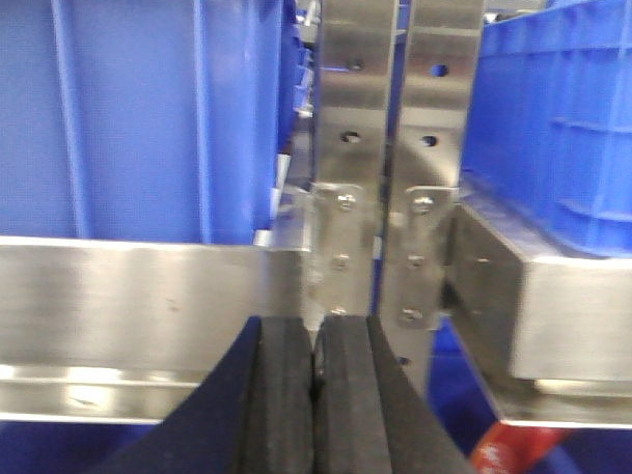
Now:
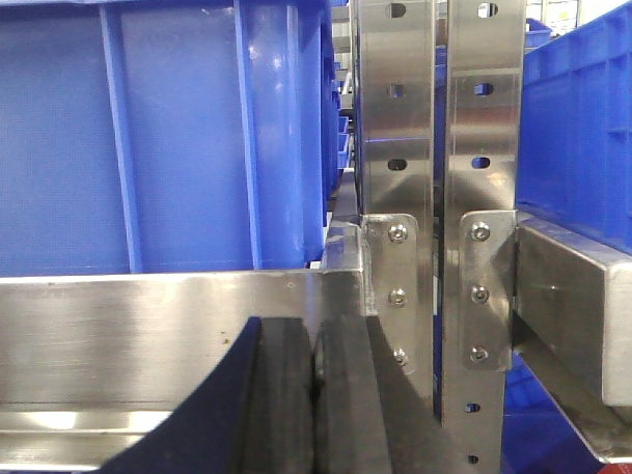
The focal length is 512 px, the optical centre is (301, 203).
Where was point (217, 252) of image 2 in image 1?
[166, 220]
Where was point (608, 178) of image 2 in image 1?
[545, 163]
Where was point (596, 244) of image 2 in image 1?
[524, 231]
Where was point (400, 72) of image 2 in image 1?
[360, 45]
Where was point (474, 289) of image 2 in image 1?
[413, 257]
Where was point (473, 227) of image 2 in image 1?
[416, 201]
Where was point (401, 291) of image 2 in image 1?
[344, 257]
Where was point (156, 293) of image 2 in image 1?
[104, 260]
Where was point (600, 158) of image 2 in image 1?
[540, 142]
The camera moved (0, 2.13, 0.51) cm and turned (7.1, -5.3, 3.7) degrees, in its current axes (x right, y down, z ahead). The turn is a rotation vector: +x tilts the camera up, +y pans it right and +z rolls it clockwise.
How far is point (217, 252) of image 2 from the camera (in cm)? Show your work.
Same point in image 1: (166, 220)
Lens distortion: small
Without the rotation = (166, 220) rotated by (-7.1, 5.3, -3.7) degrees = (218, 290)
Parallax in y = 290 - 252 = 38 px
Pixels from centre = 290 - 203 = 87 px
Depth = (focal length * move down - pixels from centre * move ahead) / parallax = (512 * 2.13 - 87 * 0.51) / 38 = (1090.56 - 44.37) / 38 = 1046.19 / 38 = 27.5 cm
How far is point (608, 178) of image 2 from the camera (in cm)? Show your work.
Same point in image 1: (545, 163)
Lens distortion: small
Without the rotation = (545, 163) rotated by (-7.1, 5.3, -3.7) degrees = (604, 208)
Parallax in y = 208 - 178 = 30 px
Pixels from centre = 208 - 203 = 5 px
Depth = (focal length * move down - pixels from centre * move ahead) / parallax = (512 * 2.13 - 5 * 0.51) / 30 = (1090.56 - 2.55) / 30 = 1088.01 / 30 = 36.3 cm
